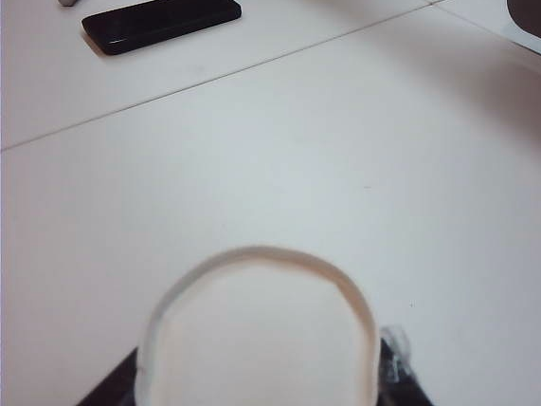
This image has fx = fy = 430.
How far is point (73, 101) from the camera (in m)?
0.39
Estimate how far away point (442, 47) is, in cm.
46.2
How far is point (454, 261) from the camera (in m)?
0.27
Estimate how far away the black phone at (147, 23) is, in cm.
47.9
